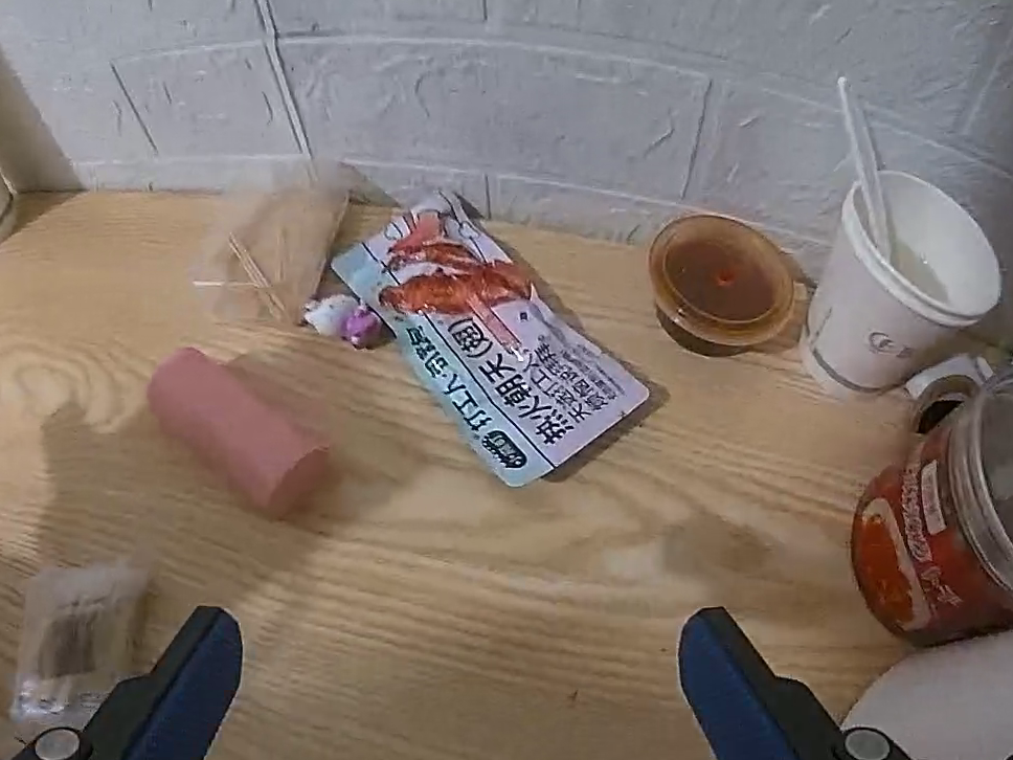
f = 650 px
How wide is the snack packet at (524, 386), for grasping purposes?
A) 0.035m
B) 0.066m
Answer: B
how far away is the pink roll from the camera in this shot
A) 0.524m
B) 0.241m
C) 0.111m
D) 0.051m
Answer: B
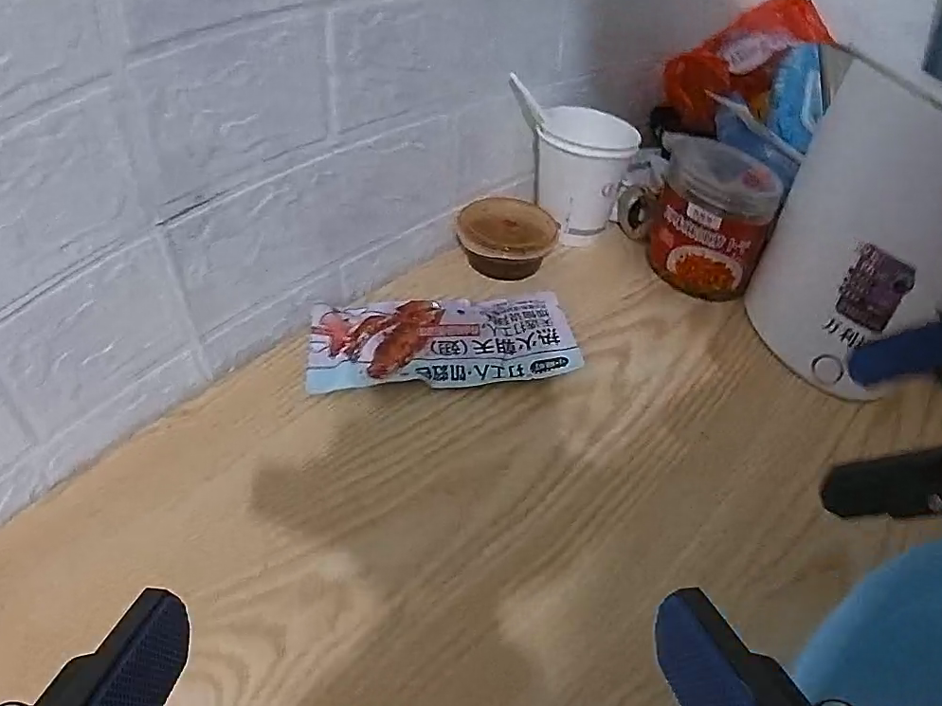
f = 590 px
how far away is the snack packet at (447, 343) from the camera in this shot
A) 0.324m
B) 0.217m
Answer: A
